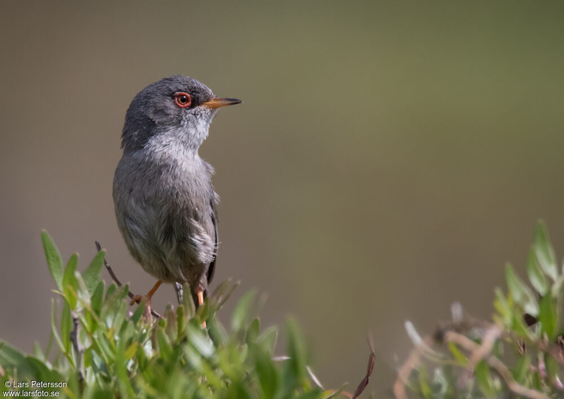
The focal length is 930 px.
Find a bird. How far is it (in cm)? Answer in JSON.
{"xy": [168, 185], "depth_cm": 28.3}
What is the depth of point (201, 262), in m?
0.29
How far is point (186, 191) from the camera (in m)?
0.29
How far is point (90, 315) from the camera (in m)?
0.16
